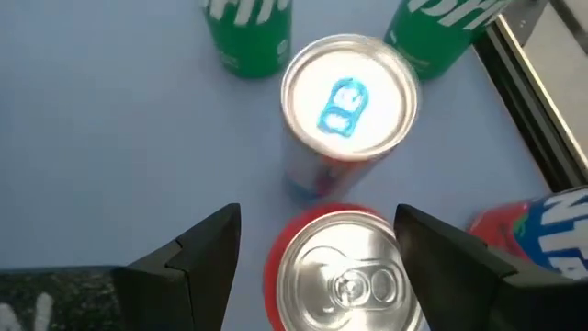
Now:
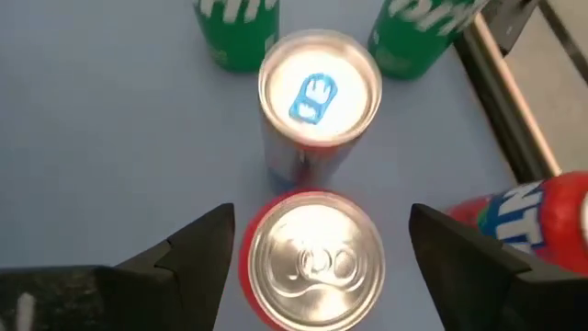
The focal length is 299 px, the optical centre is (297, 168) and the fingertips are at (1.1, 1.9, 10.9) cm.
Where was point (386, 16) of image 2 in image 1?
[404, 13]
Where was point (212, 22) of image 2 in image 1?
[222, 25]
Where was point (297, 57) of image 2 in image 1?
[323, 62]
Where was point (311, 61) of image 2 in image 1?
[339, 66]
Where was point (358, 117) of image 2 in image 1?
[393, 127]
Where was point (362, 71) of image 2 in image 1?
[397, 78]
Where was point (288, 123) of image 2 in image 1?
[314, 135]
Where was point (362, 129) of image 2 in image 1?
[398, 140]
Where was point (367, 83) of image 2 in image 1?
[403, 91]
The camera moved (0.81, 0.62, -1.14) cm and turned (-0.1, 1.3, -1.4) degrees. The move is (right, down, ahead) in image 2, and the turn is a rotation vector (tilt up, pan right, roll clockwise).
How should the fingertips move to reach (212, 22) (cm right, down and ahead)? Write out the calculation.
In image 1: (222, 25)
Lens distortion: small
Corrected for the turn = (222, 25) rotated by (0.1, -1.3, 1.4) degrees = (218, 22)
Parallax in x = 218 - 212 = 6 px, too small to triangulate
Depth by eye ~ 20.5 cm
Right of the camera = (x - centre x) * depth / focal length = (212 - 297) * 20.5 / 299 = -5.8 cm
Down from the camera = (y - centre y) * depth / focal length = (22 - 168) * 20.5 / 299 = -10.0 cm
Offset = (right, down, depth) - fingertips = (-5.8, -10.0, 20.5) - (1.1, 1.9, 10.9) = (-6.9, -11.9, 9.6) cm
Would closing now pinch that exact spot? no
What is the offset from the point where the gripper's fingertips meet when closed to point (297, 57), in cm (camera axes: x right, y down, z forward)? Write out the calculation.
In image 1: (323, 62)
Lens distortion: small
Corrected for the turn = (323, 62) rotated by (0.1, -1.3, 1.4) degrees = (319, 62)
Parallax in x = 319 - 297 = 22 px
Pixels from centre = 319 - 297 = 22 px
Depth = (focal length * move right - pixels from centre * move ahead) / parallax = (299 * 0.81 - 22 * (-1.14)) / 22 = (242.19 - (-25.08)) / 22 = 267.27 / 22 = 12.1 cm
Right of the camera = (x - centre x) * depth / focal length = (297 - 297) * 12.1 / 299 = 0.0 cm
Down from the camera = (y - centre y) * depth / focal length = (57 - 168) * 12.1 / 299 = -4.5 cm
Offset = (right, down, depth) - fingertips = (0.0, -4.5, 12.1) - (1.1, 1.9, 10.9) = (-1.1, -6.4, 1.2) cm
Would closing now pinch that exact spot? no
